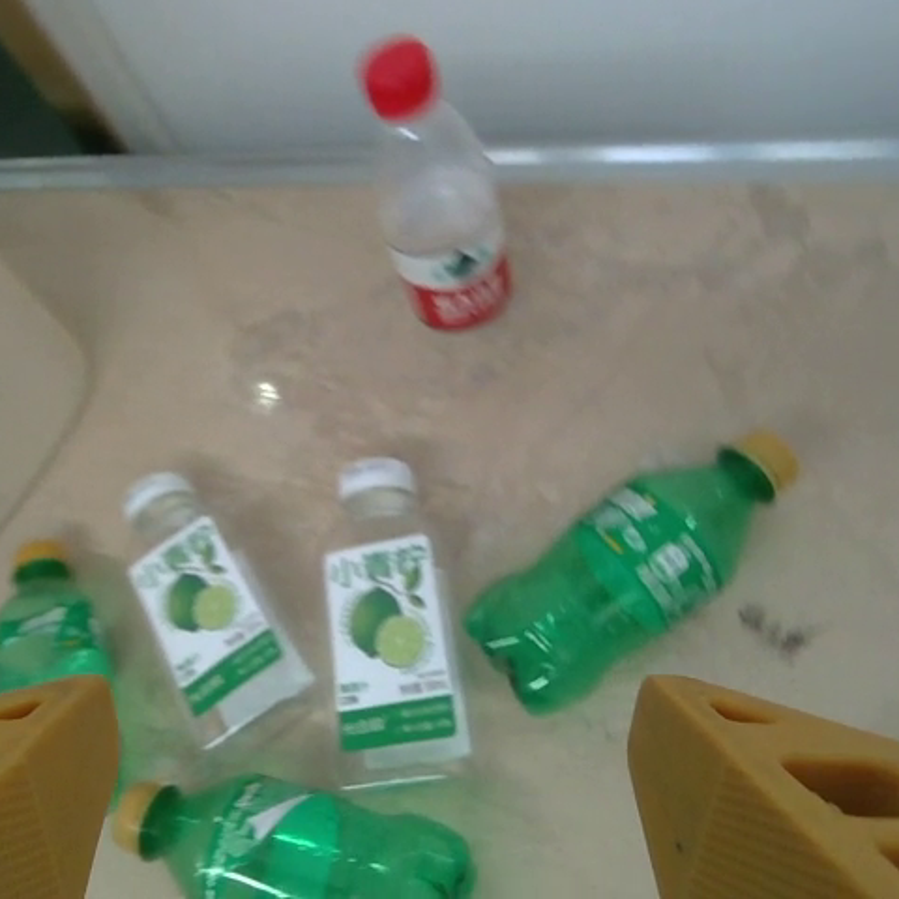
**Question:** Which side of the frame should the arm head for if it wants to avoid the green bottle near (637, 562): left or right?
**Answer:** left

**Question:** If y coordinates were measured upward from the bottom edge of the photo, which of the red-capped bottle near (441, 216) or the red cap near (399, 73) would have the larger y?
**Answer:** the red cap

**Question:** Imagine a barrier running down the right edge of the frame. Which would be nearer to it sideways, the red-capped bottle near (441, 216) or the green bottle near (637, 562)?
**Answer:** the green bottle

